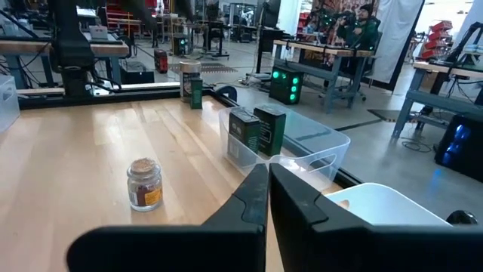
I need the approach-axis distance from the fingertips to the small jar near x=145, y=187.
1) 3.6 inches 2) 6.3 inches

2

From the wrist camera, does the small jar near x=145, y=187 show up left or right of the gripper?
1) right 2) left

2

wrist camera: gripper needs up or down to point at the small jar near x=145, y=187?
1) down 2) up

1

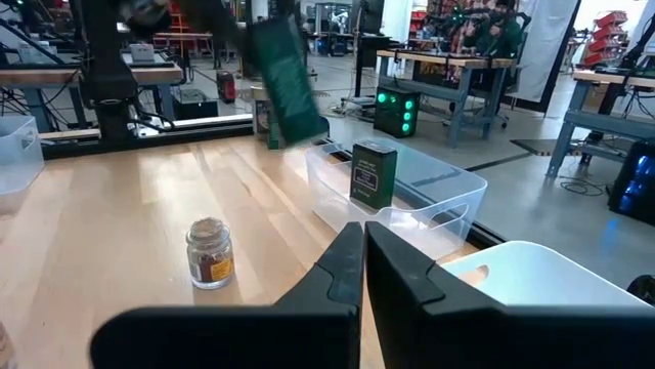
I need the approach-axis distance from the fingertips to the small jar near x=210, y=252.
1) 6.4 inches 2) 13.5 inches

1

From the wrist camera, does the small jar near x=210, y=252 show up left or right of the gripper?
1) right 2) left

2

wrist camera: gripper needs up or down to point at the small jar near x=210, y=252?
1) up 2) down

2

